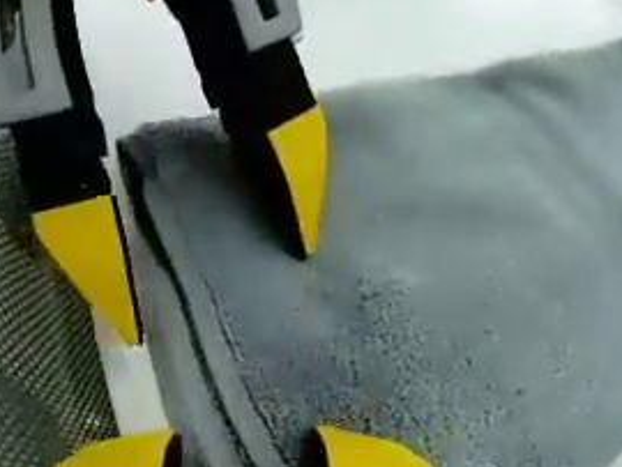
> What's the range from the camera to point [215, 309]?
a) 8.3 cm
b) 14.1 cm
b
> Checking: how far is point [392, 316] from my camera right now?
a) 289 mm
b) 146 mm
b
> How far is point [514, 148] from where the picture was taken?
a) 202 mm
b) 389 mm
a
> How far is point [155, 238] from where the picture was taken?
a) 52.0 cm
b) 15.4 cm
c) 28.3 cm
b
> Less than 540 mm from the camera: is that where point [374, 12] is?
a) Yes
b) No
a
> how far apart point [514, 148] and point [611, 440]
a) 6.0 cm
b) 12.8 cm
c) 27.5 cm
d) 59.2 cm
b
